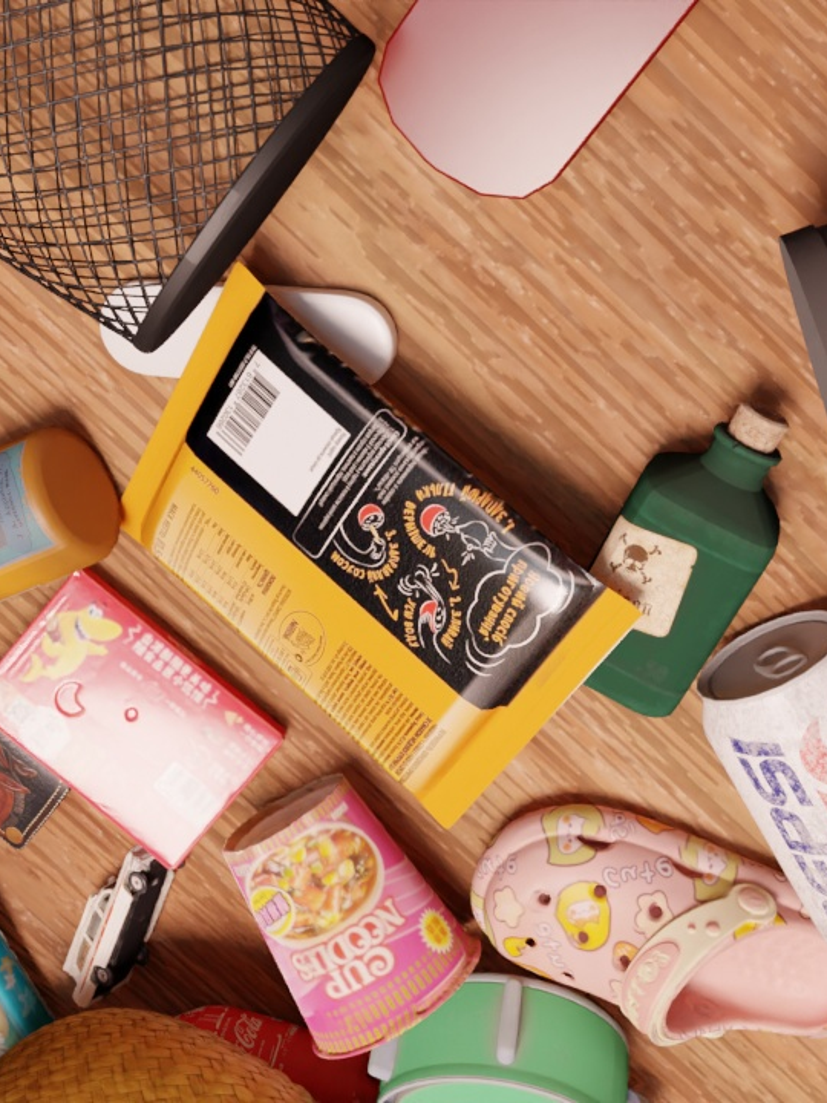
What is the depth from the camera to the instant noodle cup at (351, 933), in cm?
68.6
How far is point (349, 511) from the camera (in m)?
0.600
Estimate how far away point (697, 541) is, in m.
0.552
